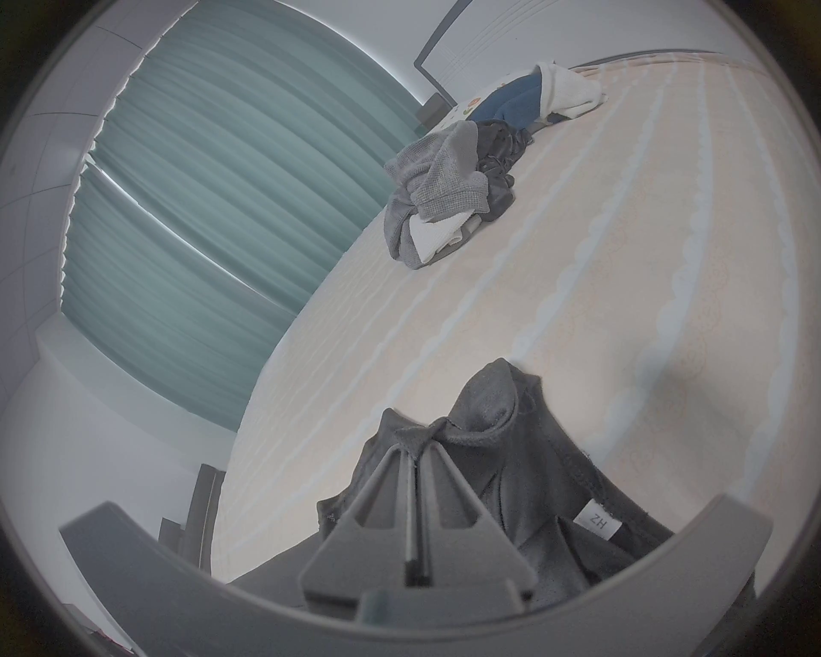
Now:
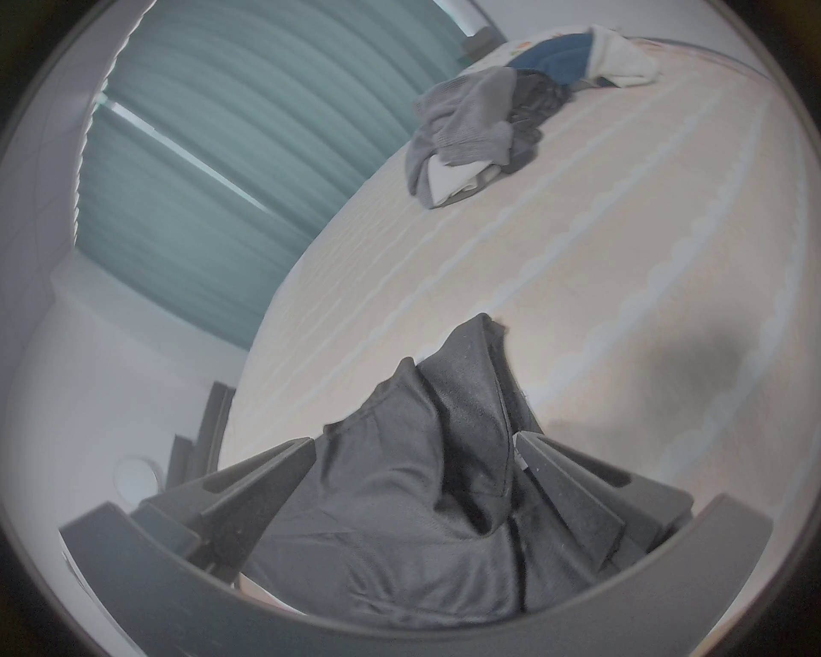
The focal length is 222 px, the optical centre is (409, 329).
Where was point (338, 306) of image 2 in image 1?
[330, 382]
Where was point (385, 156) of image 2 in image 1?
[360, 228]
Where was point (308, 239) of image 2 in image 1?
[292, 314]
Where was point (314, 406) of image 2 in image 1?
[315, 500]
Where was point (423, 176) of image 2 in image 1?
[404, 237]
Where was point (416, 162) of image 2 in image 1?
[395, 224]
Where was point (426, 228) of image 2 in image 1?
[416, 288]
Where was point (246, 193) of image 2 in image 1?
[229, 269]
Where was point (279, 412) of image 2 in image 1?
[274, 505]
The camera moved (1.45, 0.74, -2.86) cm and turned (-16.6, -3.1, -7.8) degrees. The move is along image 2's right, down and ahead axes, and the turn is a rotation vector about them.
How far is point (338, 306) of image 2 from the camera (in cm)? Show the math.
Same point in image 1: (330, 382)
Lens distortion: small
Corrected for the turn = (330, 382) rotated by (16.6, 3.1, 7.8) degrees = (343, 307)
Shift in x = 343 - 338 = 5 px, too small to triangulate
Depth ≈ 38.6 cm
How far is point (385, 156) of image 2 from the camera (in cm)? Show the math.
Same point in image 1: (360, 228)
Lens distortion: too large to triangulate
Depth ≈ 118.4 cm
